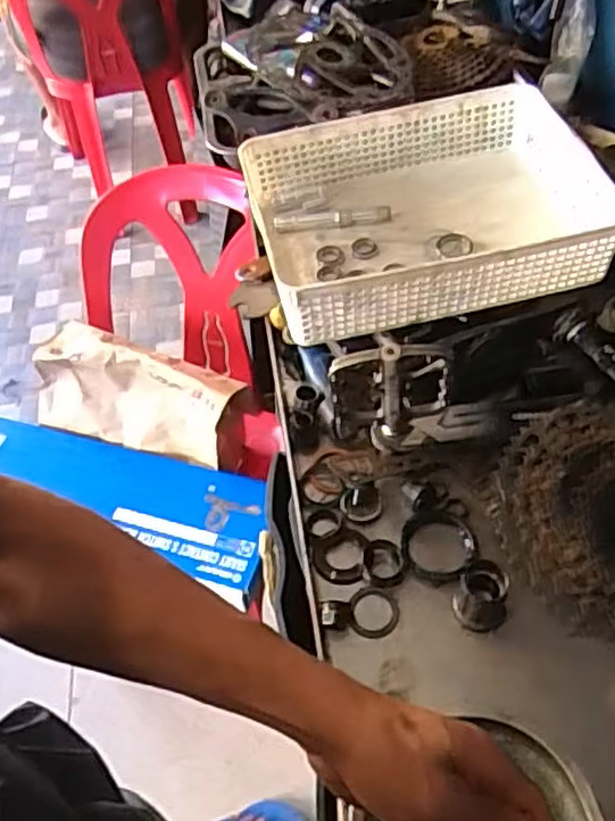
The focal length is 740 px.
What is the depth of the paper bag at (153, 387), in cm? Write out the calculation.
Edges: (32, 362), (243, 419)
True span ≈ 32.2 cm
Span in pixels = √((243 − 32)² + (419 − 362)²) = 219 px
Distance from the camera = focal length × true span / span in pixels = 740 × 32.2 / 219 = 108.8 cm
